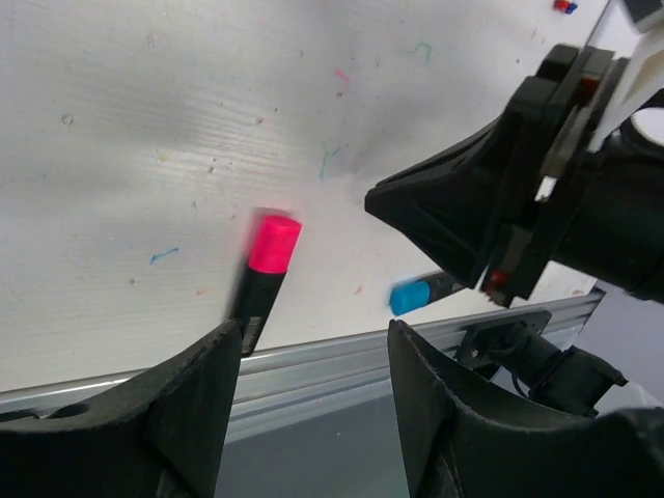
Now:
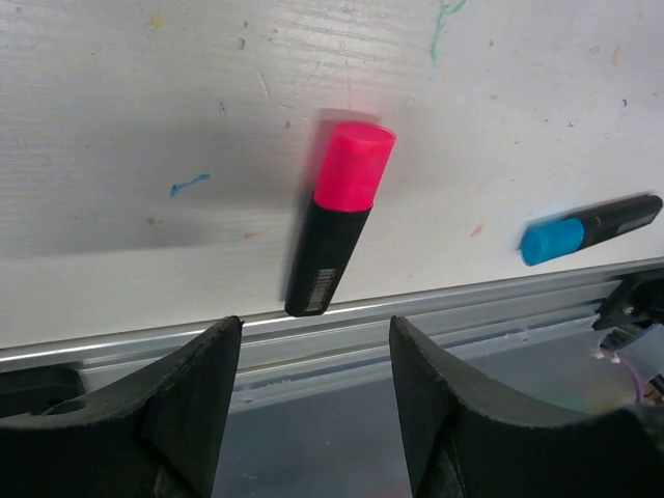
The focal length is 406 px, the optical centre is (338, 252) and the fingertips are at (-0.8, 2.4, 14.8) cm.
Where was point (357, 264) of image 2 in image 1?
[274, 316]
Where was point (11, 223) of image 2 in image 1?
[30, 282]
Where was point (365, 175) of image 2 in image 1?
[283, 249]
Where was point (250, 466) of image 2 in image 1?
out of view
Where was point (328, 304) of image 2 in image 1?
[254, 348]
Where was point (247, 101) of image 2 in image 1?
[210, 202]
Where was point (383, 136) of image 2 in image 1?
[293, 224]
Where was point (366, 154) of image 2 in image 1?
[283, 234]
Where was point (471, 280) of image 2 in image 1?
[358, 330]
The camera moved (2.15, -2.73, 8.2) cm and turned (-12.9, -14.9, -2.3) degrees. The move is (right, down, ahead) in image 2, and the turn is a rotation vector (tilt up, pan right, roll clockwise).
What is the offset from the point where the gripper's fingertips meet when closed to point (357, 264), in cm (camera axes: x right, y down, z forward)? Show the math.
Same point in image 1: (274, 316)
Lens distortion: small
With the camera's turn undone = (274, 316) rotated by (12.9, 14.9, 2.3) degrees = (380, 223)
Shift in y = 223 - 264 = -41 px
Pixels from centre = 223 - 252 = -29 px
Depth = (focal length * move down - pixels from centre * move ahead) / shift = (406 * (-2.73) - (-29) * 8.2) / (-41) = (-1108.38 - (-237.8)) / (-41) = -870.58 / (-41) = 21.2 cm
Right of the camera = (x - centre x) * depth / focal length = (357 - 338) * 21.2 / 406 = 1.0 cm
Down from the camera = (y - centre y) * depth / focal length = (264 - 252) * 21.2 / 406 = 0.6 cm
From the fingertips = (right, down, depth) - fingertips = (1.0, 0.6, 21.2) - (-0.8, 2.4, 14.8) = (1.8, -1.8, 6.4) cm
Between the fingers? no
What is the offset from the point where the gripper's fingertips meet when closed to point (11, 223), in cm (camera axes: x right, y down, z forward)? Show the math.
Same point in image 1: (30, 282)
Lens distortion: small
With the camera's turn undone = (30, 282) rotated by (12.9, 14.9, 2.3) degrees = (170, 183)
Shift in x = 170 - 11 = 159 px
Pixels from centre = 170 - 338 = -168 px
Depth = (focal length * move right - pixels from centre * move ahead) / shift = (406 * 2.15 - (-168) * 8.2) / 159 = (872.9 - (-1377.6)) / 159 = 2250.5 / 159 = 14.2 cm
Right of the camera ~ -11.6 cm
Down from the camera ~ -1.0 cm
From the fingertips = (right, down, depth) - fingertips = (-11.6, -1.0, 14.2) - (-0.8, 2.4, 14.8) = (-10.8, -3.4, -0.6) cm
Between the fingers? no
